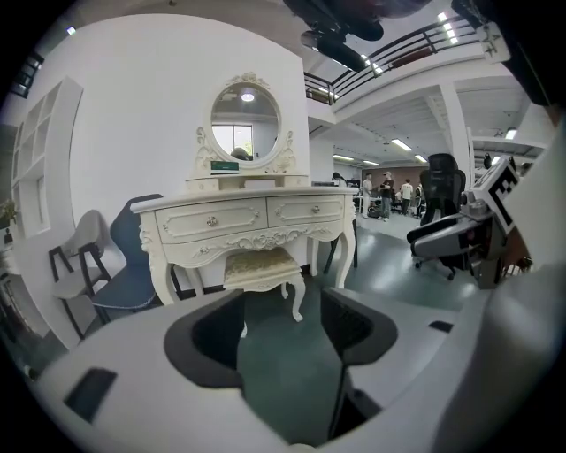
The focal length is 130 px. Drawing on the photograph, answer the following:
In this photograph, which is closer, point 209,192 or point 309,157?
point 209,192

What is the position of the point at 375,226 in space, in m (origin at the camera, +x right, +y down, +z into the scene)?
(1.965, -0.002, 2.508)

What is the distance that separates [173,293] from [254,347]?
1.441 ft

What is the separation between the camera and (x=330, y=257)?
1.028 meters

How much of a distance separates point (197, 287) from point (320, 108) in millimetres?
3270

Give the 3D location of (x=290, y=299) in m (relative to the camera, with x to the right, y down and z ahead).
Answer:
(0.048, 0.471, 0.800)

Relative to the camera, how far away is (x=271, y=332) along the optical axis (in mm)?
581

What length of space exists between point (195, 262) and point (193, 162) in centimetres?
52.6

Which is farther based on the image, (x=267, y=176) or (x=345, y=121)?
(x=345, y=121)

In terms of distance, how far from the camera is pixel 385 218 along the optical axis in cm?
332.5

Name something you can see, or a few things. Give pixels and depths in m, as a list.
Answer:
- table [248, 218]: 0.438 m

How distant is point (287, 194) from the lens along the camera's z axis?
1.535 ft

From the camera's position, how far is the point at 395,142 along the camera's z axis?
7.918 ft

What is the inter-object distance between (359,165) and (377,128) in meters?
1.738

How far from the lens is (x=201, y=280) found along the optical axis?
0.753m

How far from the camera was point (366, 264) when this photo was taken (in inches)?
43.37

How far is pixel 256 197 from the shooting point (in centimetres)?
43.7

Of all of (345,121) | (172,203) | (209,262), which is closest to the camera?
(172,203)
